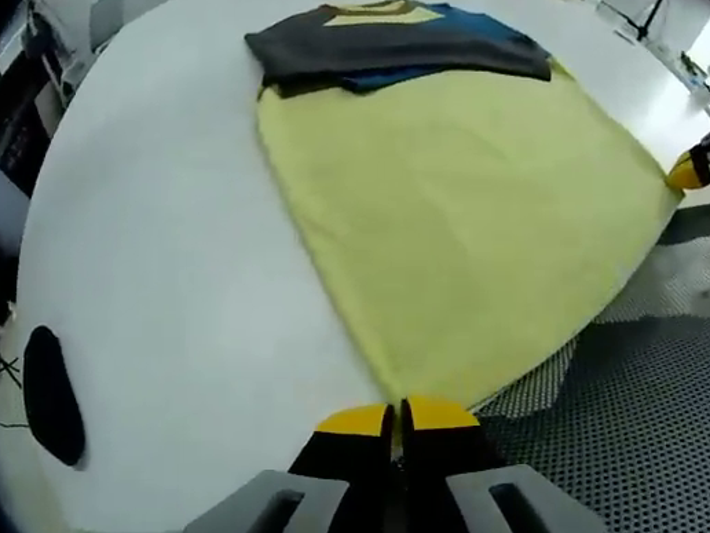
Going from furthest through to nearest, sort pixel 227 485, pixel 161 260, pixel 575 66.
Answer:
1. pixel 575 66
2. pixel 161 260
3. pixel 227 485

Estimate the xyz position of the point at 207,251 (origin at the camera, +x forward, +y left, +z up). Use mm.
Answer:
(151, 84, 9)

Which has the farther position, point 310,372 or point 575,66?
point 575,66

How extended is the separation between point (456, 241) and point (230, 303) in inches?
4.89

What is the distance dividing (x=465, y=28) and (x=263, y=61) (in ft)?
0.835

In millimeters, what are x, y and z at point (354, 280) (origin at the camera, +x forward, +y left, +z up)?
(146, 0, -7)

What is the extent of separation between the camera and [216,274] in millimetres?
145

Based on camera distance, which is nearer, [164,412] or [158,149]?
[164,412]

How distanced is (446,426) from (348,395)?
0.056 meters

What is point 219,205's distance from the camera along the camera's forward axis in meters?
0.162

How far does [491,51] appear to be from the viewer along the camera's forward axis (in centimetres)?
23.5

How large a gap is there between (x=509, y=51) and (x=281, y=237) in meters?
0.330

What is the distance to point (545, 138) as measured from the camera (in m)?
0.192

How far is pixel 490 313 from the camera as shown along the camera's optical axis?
138 millimetres

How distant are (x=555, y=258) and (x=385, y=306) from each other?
0.362ft

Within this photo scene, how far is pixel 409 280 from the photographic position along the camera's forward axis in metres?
0.145

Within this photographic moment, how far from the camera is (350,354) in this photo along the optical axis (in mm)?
134

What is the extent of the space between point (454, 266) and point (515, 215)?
0.058 m

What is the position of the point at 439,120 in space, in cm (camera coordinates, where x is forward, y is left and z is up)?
(19.1, -6.0, 10.9)

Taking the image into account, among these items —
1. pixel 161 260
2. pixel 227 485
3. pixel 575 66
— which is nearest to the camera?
pixel 227 485

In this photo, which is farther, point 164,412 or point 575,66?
point 575,66

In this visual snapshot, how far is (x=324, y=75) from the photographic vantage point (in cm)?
20.6

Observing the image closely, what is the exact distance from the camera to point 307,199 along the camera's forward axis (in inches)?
6.47
